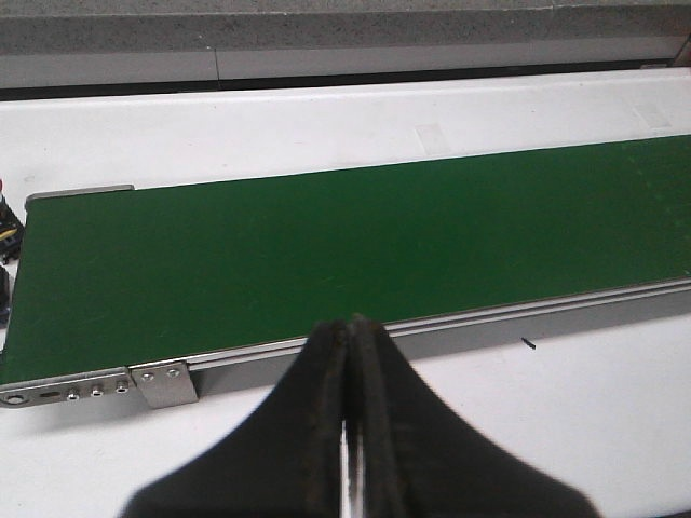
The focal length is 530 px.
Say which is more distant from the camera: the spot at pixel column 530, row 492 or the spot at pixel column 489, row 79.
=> spot at pixel column 489, row 79
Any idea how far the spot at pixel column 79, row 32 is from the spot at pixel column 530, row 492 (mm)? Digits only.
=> 578
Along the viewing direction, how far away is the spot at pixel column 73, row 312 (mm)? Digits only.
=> 351
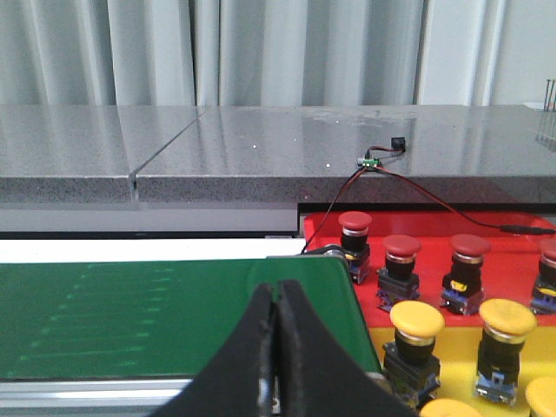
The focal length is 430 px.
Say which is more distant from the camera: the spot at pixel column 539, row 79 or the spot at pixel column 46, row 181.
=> spot at pixel column 539, row 79
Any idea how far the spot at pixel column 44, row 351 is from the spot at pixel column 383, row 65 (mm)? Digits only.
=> 1099
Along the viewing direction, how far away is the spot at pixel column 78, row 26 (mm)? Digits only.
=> 1147
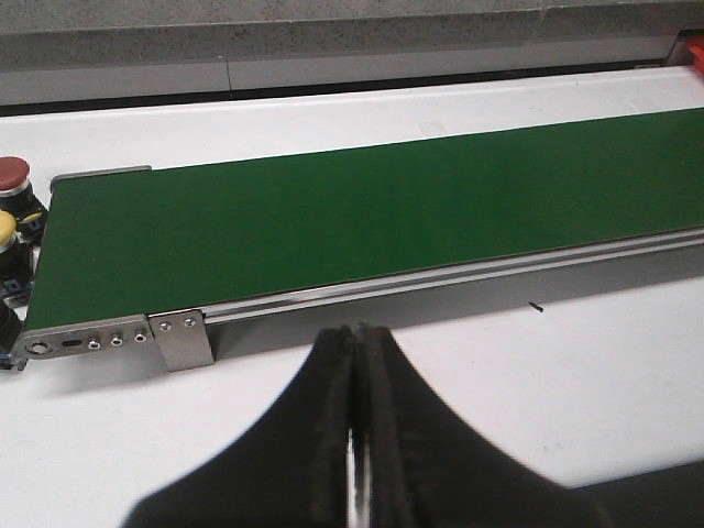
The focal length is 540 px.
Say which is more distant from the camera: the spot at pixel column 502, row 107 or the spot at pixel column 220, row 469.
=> spot at pixel column 502, row 107
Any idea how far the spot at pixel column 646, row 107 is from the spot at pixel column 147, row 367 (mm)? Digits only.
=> 636
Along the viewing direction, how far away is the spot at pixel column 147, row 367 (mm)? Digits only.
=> 402
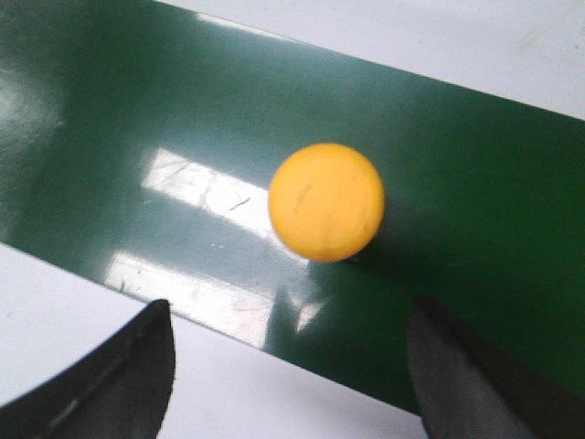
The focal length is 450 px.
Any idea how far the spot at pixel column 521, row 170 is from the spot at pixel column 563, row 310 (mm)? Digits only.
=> 63
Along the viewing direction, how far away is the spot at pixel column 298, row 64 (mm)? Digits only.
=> 224
